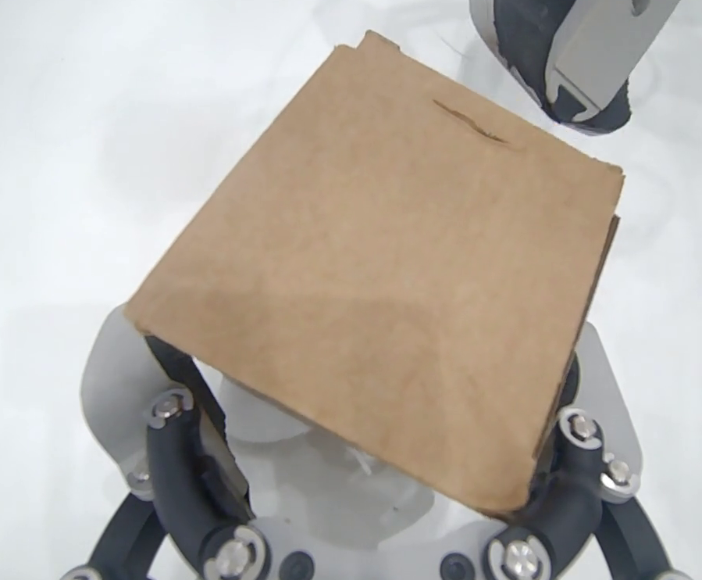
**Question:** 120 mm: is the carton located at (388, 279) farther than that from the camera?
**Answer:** Nope

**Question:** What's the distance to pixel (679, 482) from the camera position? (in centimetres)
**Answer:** 14.3

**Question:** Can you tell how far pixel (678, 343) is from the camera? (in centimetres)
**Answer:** 16.6

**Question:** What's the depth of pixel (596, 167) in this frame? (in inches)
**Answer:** 4.1

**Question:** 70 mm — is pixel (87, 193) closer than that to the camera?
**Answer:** Nope

